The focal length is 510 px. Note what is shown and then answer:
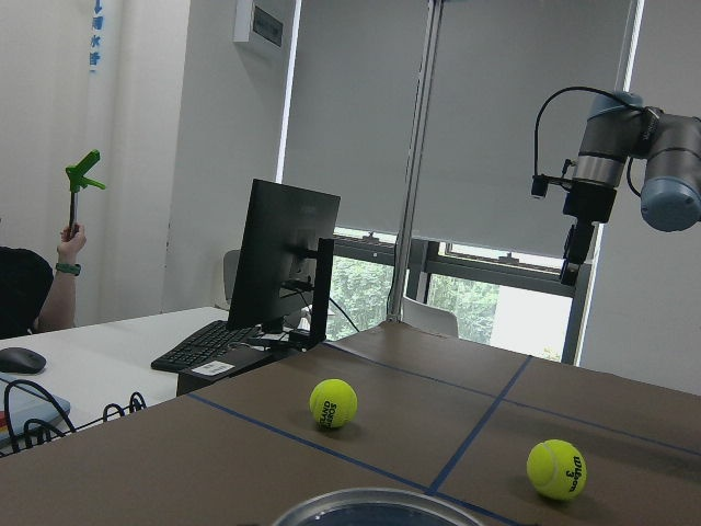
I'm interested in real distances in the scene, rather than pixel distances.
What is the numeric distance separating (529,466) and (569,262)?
376mm

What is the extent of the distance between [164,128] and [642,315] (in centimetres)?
229.4

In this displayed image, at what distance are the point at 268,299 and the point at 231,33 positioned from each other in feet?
6.204

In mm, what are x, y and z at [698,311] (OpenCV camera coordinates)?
(1470, 197, 2142)

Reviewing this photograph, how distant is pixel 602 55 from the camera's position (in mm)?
2325

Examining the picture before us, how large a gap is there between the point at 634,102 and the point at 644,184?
0.510 feet

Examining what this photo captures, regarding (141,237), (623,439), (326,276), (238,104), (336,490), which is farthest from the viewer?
(238,104)

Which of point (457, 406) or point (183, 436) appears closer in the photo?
point (183, 436)

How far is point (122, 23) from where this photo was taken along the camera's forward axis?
7.840ft

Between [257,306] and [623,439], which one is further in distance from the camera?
[257,306]

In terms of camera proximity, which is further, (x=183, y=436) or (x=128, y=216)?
(x=128, y=216)

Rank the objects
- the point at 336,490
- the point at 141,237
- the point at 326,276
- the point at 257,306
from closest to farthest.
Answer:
1. the point at 336,490
2. the point at 257,306
3. the point at 326,276
4. the point at 141,237

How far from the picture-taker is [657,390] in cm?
113.6

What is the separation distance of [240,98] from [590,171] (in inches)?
85.27

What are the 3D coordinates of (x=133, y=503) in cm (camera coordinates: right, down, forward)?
(-21.6, 23.7, 50.3)

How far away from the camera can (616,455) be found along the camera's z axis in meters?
0.773

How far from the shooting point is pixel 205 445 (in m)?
0.635

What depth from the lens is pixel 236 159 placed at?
105.11 inches

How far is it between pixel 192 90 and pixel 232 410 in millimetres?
1980

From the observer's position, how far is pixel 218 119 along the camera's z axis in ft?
8.272

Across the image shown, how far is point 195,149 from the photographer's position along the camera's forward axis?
2.410 metres

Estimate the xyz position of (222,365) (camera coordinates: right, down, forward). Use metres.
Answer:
(-0.260, 0.204, 1.036)

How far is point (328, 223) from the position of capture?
1.427 m
